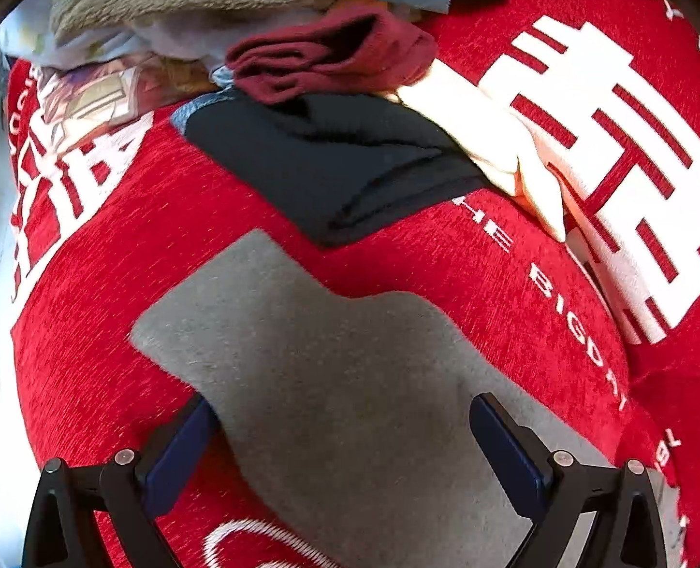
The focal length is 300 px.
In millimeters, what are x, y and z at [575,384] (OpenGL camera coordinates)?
(156, -65, -156)

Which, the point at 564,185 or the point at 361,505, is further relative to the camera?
the point at 564,185

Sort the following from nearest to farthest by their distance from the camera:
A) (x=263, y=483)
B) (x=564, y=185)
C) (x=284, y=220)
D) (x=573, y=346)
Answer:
(x=263, y=483) → (x=284, y=220) → (x=573, y=346) → (x=564, y=185)

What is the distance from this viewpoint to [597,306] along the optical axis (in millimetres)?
232

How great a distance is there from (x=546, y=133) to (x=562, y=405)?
0.853ft

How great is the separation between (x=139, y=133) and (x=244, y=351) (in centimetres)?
20.5

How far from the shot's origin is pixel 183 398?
9.7 cm

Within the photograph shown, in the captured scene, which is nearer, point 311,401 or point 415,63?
point 311,401

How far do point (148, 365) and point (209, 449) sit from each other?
0.141ft

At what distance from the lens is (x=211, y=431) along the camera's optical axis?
92mm

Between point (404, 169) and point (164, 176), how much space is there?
0.15 m

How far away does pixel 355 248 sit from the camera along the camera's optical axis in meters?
0.16

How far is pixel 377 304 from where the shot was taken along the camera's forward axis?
140 millimetres

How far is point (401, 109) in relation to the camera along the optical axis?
0.19 meters

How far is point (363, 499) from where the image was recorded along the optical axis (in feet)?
0.30

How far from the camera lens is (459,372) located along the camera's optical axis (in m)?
0.13

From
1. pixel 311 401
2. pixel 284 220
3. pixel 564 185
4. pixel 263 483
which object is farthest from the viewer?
pixel 564 185

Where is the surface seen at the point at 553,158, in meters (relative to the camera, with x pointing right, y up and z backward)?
(0.210, 0.135, -0.240)

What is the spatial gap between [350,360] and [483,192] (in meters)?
0.21

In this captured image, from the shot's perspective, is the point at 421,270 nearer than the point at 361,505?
No

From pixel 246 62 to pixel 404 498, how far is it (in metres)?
0.27

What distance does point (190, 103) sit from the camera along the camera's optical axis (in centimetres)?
17.8

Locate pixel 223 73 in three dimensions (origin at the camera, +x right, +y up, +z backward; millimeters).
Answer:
(-103, 179, -190)
